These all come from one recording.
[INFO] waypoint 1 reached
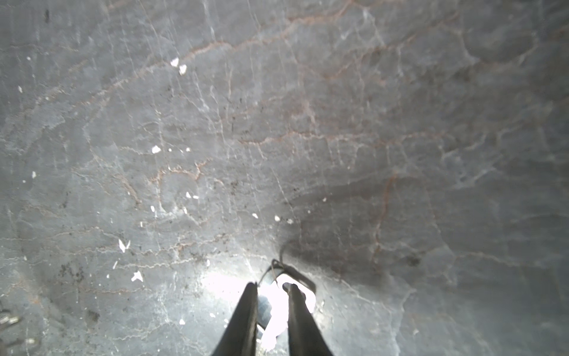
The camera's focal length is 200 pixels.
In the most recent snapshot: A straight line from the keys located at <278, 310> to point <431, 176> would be 11cm long.
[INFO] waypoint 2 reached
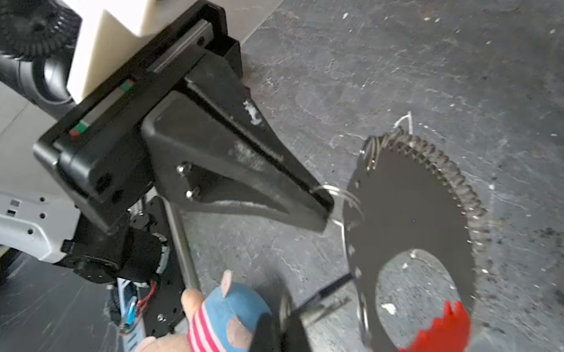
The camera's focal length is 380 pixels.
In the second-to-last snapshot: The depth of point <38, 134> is 17cm.
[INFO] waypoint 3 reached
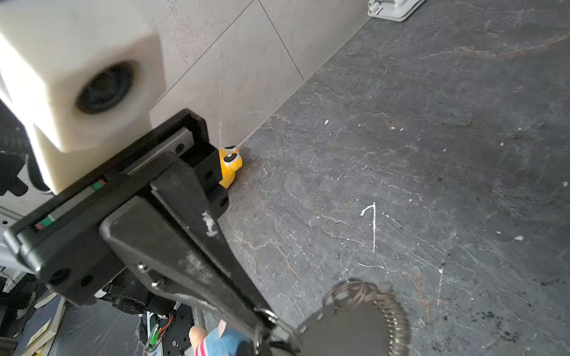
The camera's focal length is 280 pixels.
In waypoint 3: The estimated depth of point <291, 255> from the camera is 44cm.
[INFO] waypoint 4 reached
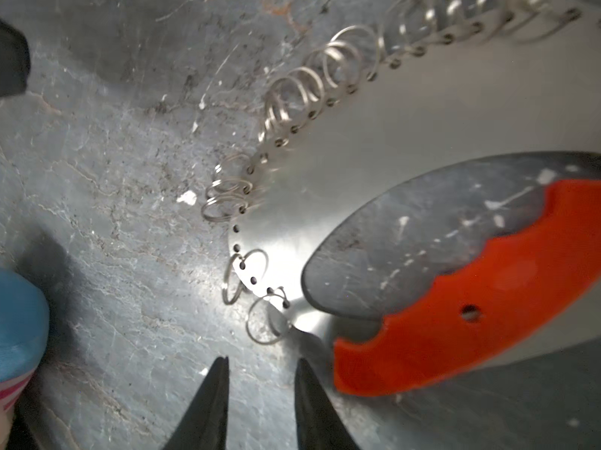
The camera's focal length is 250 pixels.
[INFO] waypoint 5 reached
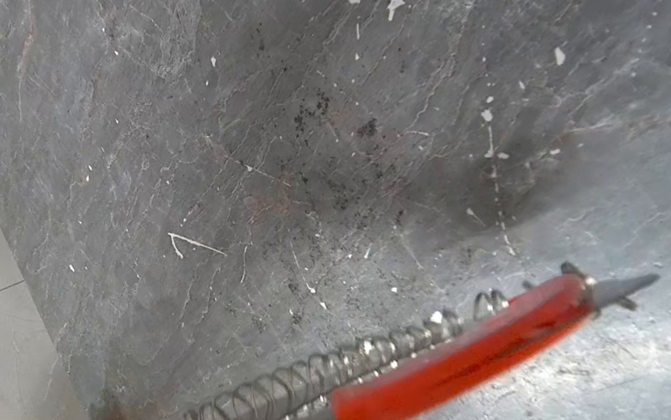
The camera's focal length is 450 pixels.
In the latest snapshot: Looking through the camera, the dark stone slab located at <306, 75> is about 29cm away.
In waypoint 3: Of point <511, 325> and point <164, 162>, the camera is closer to point <164, 162>.
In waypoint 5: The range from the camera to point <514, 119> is 25cm.
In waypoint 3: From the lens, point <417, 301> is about 32cm away.
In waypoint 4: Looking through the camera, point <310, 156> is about 12cm away.
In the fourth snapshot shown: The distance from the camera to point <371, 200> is 12cm.
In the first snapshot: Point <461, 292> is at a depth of 9cm.
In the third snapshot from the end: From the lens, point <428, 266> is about 34cm away.
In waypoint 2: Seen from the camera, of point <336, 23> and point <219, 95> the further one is point <336, 23>.
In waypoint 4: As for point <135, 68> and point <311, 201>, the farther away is point <135, 68>.
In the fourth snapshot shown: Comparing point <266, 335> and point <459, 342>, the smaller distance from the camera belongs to point <459, 342>.
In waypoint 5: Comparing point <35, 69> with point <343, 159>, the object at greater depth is point <35, 69>.
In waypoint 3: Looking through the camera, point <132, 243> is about 10cm away.
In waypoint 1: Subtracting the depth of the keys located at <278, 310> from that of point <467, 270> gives -3cm.
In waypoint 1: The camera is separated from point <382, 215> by 10cm.
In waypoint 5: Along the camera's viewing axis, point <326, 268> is 32cm out.
